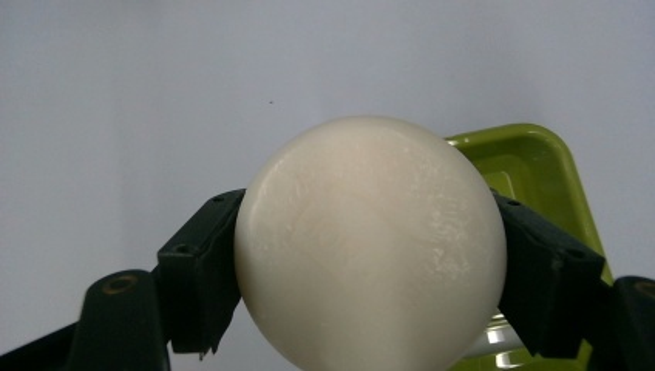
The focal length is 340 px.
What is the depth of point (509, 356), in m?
0.16
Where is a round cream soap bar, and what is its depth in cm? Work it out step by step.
Position in the image: (369, 238)
Edges: (235, 243), (504, 243)
Size in pixels = 504 − 235 = 269 px
Physical size ≈ 6.0 cm
Depth = focal length × physical size / size in pixels = 340 × 6.0 / 269 = 7.6 cm
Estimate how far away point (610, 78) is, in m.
0.19
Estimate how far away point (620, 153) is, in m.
0.18
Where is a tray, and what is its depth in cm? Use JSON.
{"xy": [516, 152], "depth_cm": 16.4}
